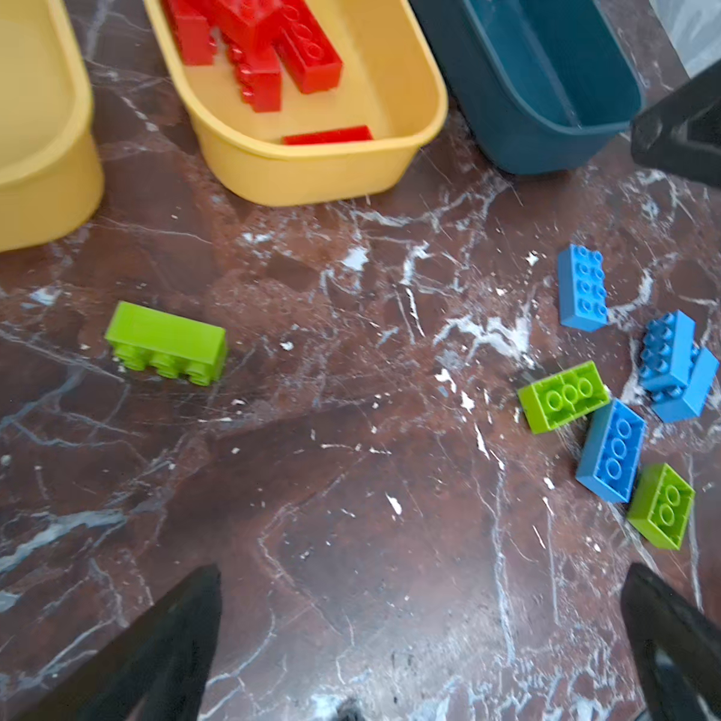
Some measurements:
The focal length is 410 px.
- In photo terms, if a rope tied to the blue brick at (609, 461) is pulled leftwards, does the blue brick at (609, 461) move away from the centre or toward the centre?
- Toward the centre
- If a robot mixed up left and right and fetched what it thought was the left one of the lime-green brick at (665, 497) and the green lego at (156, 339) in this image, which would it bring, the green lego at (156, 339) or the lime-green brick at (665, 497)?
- The lime-green brick
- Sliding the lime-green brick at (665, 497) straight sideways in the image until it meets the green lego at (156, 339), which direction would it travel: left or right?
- Left
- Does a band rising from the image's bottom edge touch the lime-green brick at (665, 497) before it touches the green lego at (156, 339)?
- Yes
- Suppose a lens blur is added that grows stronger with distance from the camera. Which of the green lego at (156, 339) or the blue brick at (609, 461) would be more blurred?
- The blue brick
